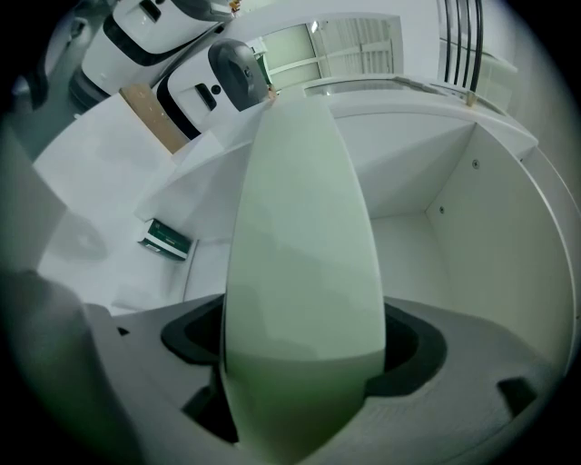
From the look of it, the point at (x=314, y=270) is 8 centimeters from the camera.
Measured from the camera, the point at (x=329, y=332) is 6 centimeters away.
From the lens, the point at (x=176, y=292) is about 37 centimeters away.
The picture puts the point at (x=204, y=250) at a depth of 44 centimeters.
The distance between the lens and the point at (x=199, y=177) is 20 centimeters.
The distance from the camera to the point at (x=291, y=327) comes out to 7 centimeters.
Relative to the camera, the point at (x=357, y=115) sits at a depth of 12 centimeters.
